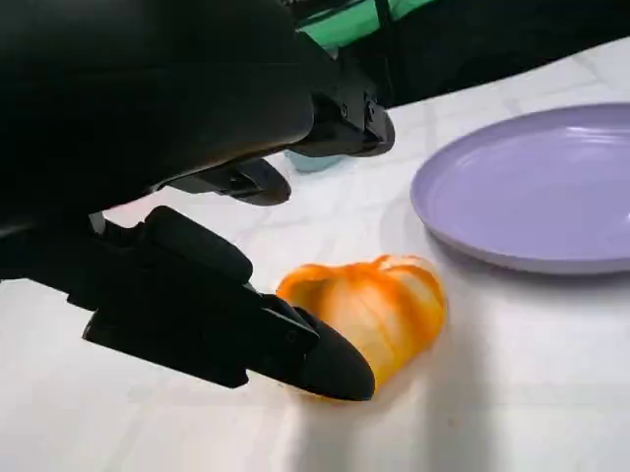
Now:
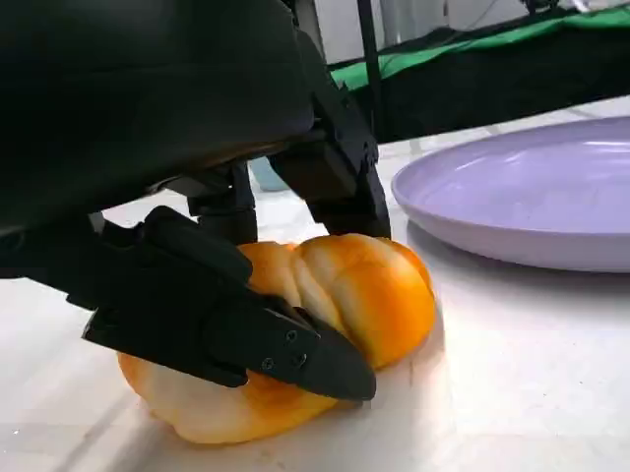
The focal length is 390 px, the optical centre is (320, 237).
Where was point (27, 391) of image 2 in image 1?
hidden
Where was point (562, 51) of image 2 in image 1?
out of view
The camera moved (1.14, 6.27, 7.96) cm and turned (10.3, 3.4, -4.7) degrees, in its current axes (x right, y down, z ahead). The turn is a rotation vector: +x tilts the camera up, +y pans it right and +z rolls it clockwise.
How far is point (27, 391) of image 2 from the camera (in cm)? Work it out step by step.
Same point in image 1: hidden, so can't triangulate
Depth ~ 17.3 cm
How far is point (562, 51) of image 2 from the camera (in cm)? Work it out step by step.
Same point in image 1: out of view, so can't triangulate
Depth ~ 71.3 cm
